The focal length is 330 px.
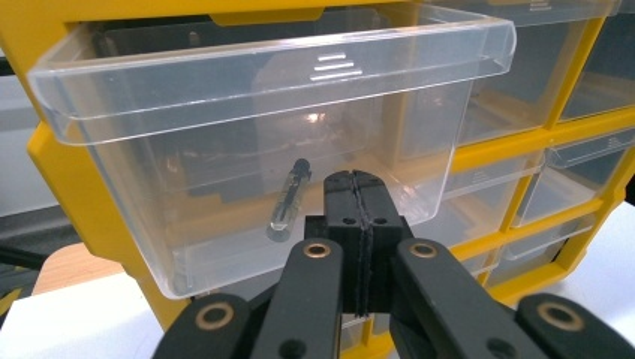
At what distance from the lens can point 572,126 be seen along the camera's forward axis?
223 mm

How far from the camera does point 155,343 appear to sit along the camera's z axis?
1.044ft

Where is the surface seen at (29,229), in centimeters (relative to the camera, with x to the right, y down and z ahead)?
(-117.5, 20.3, 131.0)

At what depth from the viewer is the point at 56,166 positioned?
0.342ft

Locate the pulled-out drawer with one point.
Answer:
(247,141)

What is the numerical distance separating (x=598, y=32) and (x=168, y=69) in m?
0.23

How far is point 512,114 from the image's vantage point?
7.76 inches

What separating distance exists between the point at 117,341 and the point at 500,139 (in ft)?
1.26

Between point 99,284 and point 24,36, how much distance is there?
373 millimetres

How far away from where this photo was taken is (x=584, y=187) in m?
0.28

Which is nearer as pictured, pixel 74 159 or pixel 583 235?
pixel 74 159

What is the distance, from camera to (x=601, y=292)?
35.8 centimetres

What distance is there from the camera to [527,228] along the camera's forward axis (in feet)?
0.91

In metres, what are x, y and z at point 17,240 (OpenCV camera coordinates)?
(-1.188, 0.239, 1.273)

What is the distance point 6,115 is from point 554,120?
5.103 ft

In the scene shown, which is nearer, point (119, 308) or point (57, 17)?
point (57, 17)

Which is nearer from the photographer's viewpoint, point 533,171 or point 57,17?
point 57,17

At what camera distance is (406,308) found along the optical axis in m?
0.07
